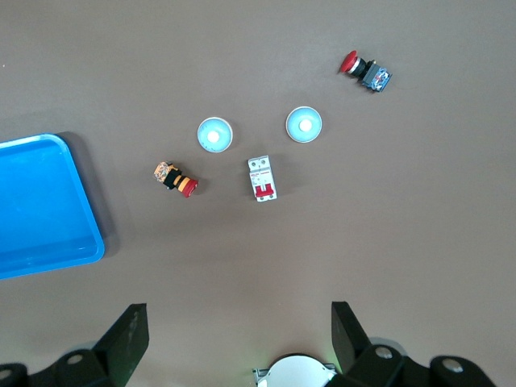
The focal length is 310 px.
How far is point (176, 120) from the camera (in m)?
0.57
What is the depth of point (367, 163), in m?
0.58
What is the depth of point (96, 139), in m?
0.59
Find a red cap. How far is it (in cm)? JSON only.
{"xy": [350, 60], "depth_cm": 50.7}
